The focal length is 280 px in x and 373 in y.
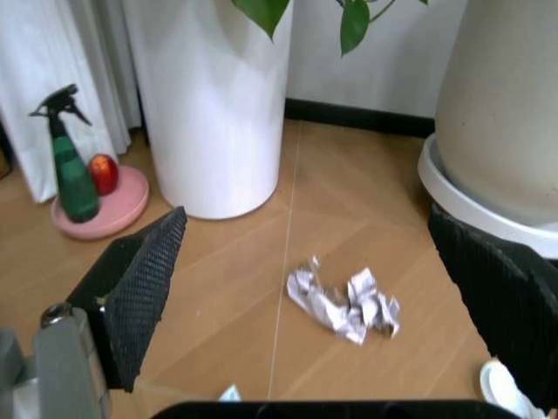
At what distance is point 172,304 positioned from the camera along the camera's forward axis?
1.840ft

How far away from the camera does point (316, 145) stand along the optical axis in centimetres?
98.7

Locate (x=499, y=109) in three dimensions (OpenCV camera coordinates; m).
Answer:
(0.452, -0.154, 0.554)

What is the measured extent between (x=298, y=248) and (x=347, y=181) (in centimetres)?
28.2

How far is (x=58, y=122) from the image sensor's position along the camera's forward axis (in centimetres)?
60.4

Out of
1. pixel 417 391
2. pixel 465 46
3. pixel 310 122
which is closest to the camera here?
pixel 417 391

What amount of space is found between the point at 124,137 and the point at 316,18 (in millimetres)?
688

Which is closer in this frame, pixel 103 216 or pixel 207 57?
pixel 207 57

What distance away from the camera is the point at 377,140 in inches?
40.89

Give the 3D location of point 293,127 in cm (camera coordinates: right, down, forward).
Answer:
(7.2, -23.6, 105.7)

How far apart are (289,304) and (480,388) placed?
0.357 metres

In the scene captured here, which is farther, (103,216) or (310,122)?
(310,122)

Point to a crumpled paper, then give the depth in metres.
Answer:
[343, 302], 0.569 metres

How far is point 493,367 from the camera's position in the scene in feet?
1.639

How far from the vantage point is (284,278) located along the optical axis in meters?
0.619

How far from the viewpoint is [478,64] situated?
58.0cm

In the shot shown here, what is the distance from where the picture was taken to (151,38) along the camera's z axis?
1.803ft

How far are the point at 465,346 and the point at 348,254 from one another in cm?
26.5
